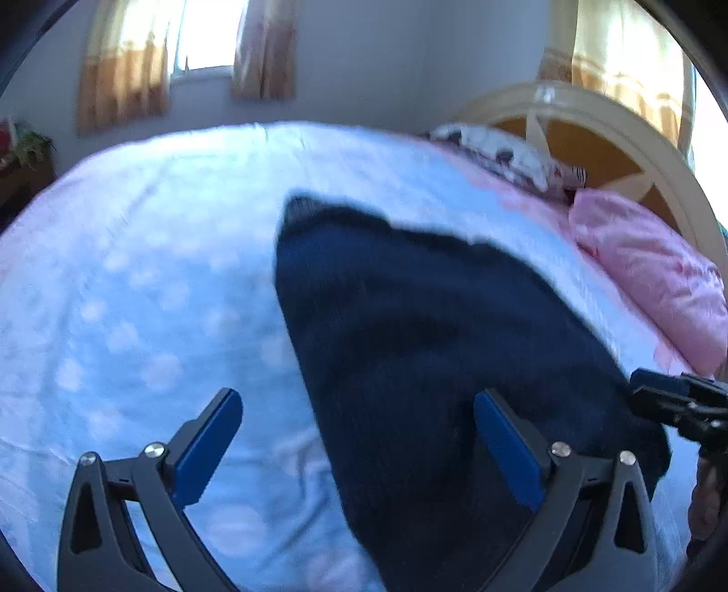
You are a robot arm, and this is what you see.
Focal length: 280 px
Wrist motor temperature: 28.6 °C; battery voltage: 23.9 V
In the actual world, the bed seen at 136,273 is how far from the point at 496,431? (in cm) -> 28.9 centimeters
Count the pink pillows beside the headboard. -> There is one pink pillow.
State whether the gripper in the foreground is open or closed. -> open
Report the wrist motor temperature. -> The wrist motor temperature is 28.6 °C.
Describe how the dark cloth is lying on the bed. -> spread out, mostly flat
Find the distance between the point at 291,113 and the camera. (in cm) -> 137.6 centimeters
